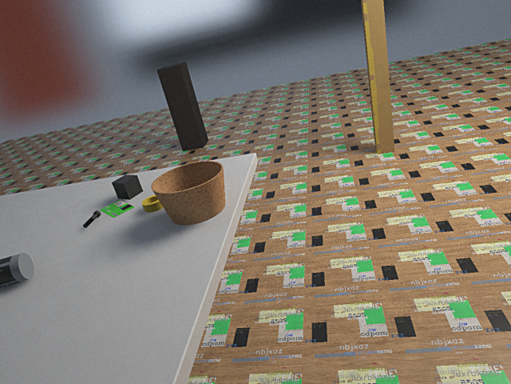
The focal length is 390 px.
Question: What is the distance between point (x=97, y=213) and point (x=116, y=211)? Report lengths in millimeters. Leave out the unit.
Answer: 42

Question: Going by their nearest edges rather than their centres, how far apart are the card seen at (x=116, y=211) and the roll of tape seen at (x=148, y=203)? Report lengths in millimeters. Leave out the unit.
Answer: 36

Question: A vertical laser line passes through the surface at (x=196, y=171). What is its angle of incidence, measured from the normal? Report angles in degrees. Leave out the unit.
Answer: 79

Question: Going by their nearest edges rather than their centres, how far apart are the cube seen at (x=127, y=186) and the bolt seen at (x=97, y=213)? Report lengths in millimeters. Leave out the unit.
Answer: 78

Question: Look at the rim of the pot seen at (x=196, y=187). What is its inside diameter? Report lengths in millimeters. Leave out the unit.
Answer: 142

